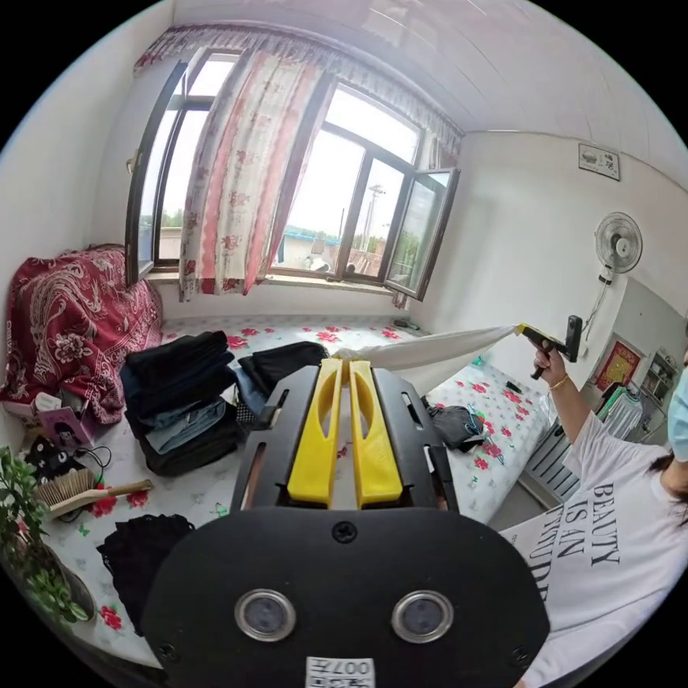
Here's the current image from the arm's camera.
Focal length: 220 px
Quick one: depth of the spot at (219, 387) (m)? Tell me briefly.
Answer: Close to 0.66 metres.
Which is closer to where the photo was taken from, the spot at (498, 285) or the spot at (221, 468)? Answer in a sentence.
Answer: The spot at (221, 468) is nearer the lens.
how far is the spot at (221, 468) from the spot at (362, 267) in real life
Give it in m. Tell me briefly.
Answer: Around 2.19 metres, point to point.
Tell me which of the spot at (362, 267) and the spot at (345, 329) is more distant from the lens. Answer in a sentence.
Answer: The spot at (362, 267) is the more distant one.
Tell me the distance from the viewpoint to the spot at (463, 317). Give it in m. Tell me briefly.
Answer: About 2.02 metres from the camera.
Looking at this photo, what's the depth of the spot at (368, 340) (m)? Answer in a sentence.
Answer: That's 1.85 metres.
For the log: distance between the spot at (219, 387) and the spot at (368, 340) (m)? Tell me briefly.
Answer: Looks like 1.35 metres.
